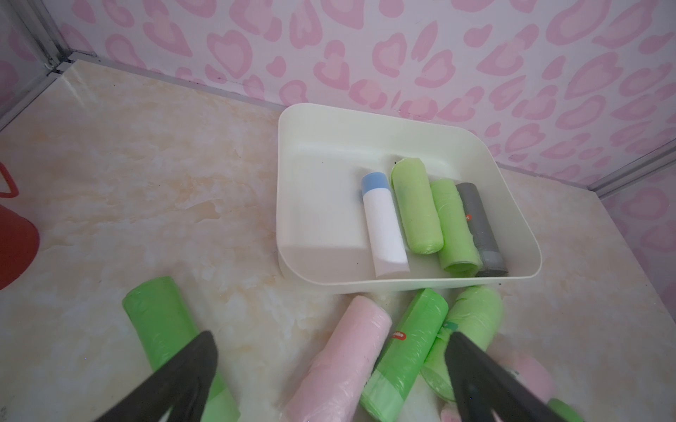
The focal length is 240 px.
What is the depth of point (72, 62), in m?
0.38
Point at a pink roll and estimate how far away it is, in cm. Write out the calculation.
Position in the image: (339, 361)
Endpoints: (318, 354), (365, 382)
Size in pixels = √((365 - 318)² + (382 - 354)²) = 55 px
Actual size ≈ 5.2 cm
Distance from the camera = focal length · actual size / size in pixels = 240 · 5.2 / 55 = 22.7 cm
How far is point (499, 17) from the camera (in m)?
0.34
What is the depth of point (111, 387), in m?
0.22
